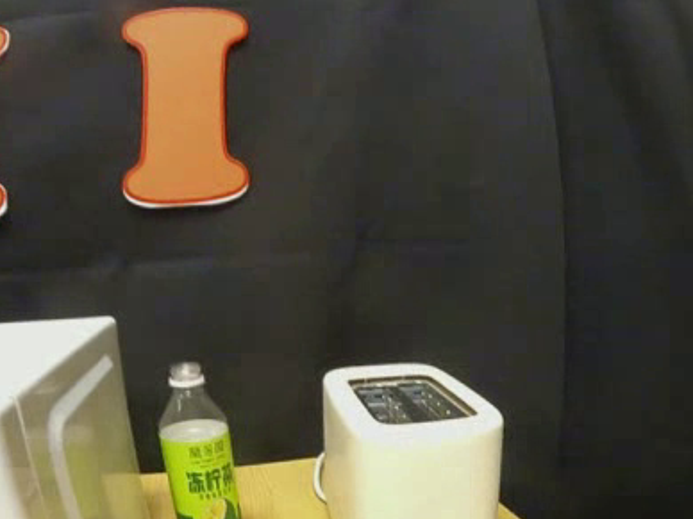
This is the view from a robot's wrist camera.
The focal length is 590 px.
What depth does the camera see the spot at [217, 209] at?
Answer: Somewhere near 27.4 inches.
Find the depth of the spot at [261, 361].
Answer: That's 27.9 inches.
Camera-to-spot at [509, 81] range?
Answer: Maybe 31.9 inches.
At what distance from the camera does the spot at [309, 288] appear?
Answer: 28.6 inches, roughly.
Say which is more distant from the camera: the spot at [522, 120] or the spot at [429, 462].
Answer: The spot at [522, 120], it's more distant.
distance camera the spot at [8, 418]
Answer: 8.6 inches or so.
